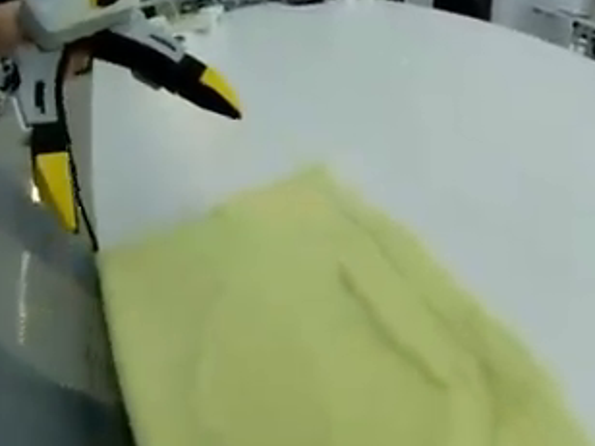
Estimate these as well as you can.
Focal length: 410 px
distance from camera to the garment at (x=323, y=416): 19.8 centimetres
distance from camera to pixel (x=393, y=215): 33.3 centimetres
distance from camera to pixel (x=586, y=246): 28.4 centimetres
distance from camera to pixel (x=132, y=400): 21.3 centimetres
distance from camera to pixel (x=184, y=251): 32.0 centimetres
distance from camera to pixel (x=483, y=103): 53.3 centimetres
